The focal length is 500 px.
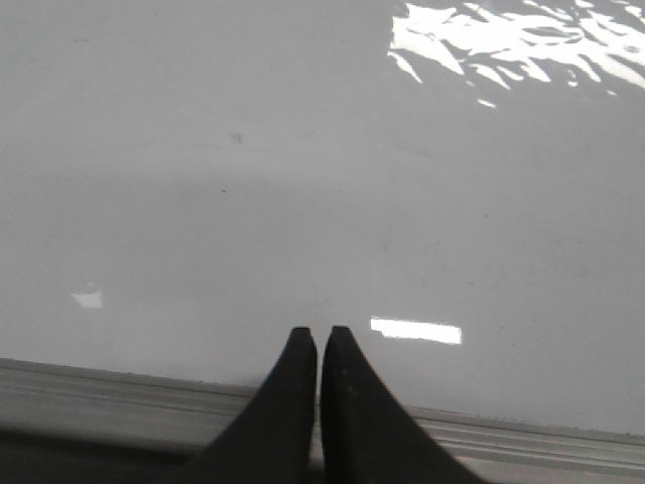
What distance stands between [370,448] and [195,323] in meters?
0.101

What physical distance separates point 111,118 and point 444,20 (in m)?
0.117

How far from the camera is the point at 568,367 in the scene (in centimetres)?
15.4

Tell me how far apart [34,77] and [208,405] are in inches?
4.90

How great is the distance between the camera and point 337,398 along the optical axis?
84mm

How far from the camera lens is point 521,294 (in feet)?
0.516

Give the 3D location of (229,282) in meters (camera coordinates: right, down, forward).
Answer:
(-0.030, 0.020, 0.160)

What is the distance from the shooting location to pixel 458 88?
16.7cm

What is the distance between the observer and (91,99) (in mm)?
170

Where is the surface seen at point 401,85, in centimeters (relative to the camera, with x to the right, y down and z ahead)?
(2.6, -4.6, 16.8)

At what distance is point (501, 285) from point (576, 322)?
0.025 meters

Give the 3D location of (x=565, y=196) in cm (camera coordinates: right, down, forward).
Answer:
(7.8, -0.8, 16.1)

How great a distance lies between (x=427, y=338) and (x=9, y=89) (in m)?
0.162

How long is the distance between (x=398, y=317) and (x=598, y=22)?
11.9cm

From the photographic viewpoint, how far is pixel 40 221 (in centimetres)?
16.4

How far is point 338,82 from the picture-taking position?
168 millimetres

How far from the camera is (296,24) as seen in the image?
171mm

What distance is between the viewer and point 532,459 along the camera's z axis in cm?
14.6
